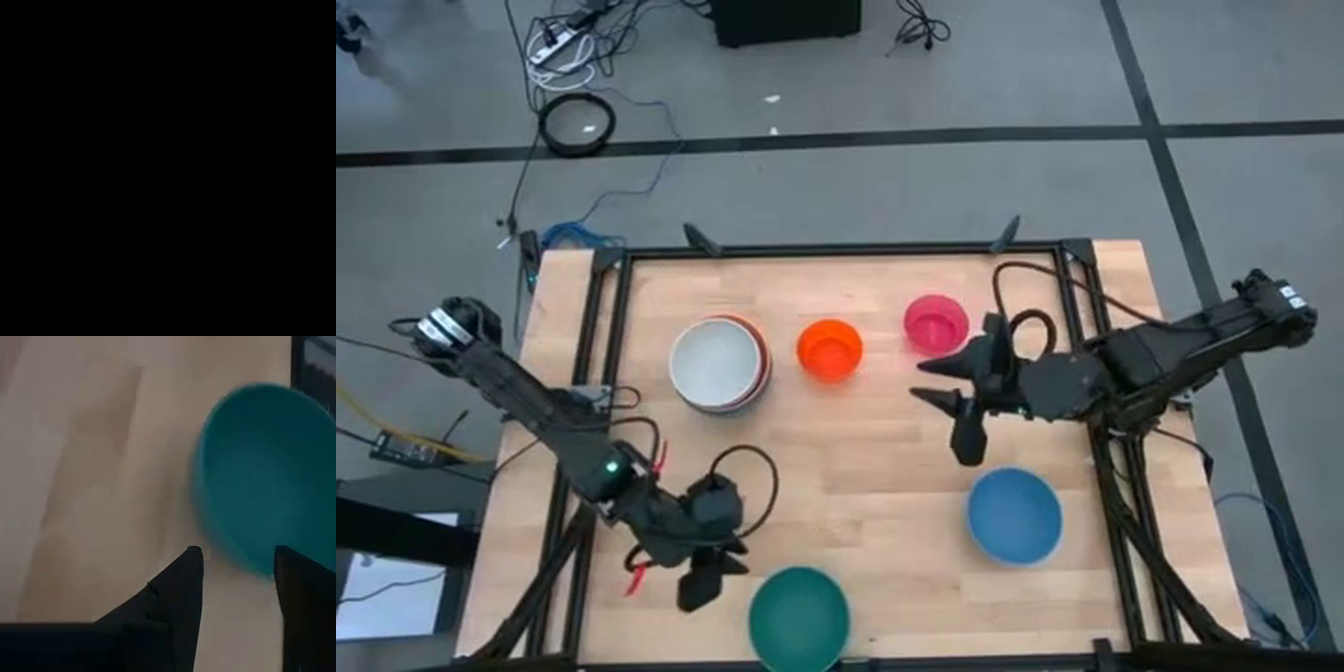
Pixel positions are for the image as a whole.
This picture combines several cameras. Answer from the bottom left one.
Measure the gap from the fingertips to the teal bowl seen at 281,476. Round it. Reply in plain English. About 0.20m from the teal bowl seen at 281,476.
